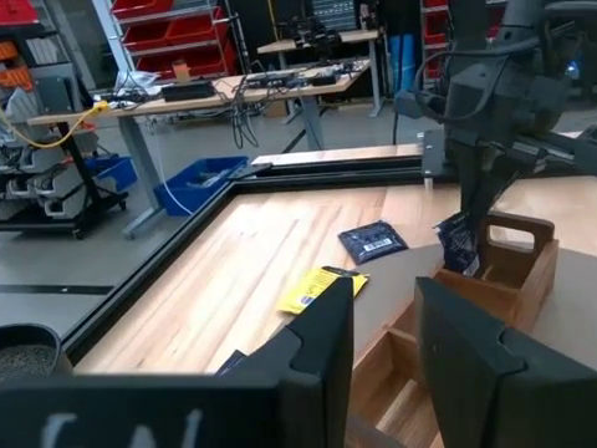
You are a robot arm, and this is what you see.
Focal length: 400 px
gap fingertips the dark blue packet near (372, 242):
35.5 cm.
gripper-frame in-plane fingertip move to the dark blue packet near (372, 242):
Right 1.5 cm, then down 11.8 cm.
